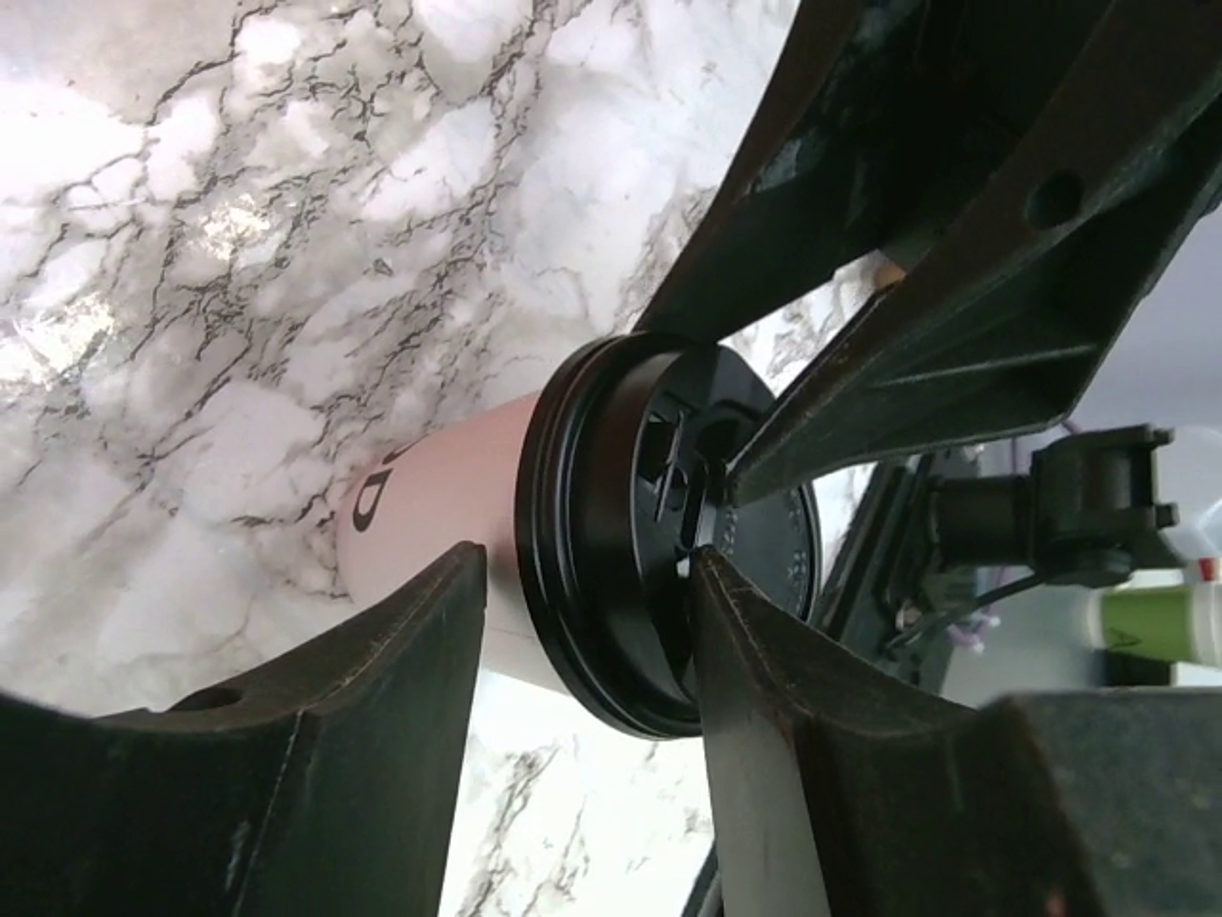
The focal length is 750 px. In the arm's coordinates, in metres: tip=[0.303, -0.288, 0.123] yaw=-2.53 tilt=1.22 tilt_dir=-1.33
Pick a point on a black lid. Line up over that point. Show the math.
Black lid: at (638, 425)
Where the gripper would land: (584, 561)
Error right in the image ≈ 0.001 m
Error up in the image ≈ 0.026 m
Image right, in the arm's axes = (cos(yaw), sin(yaw)) = (cos(-2.53), sin(-2.53)) = (-0.819, -0.574)
Image up, in the arm's axes = (-sin(yaw), cos(yaw)) = (0.574, -0.819)
Move = error right × image right + error up × image up = 0.001 × (-0.819, -0.574) + 0.026 × (0.574, -0.819) = (0.014, -0.022) m
Target = tip + move = (0.303, -0.288) + (0.014, -0.022) = (0.317, -0.310) m
Distance to move = √(0.014² + (-0.022)²) = 0.026 m
Lined up already (within 0.02 m)? 0.026 ≥ 0.02, so no
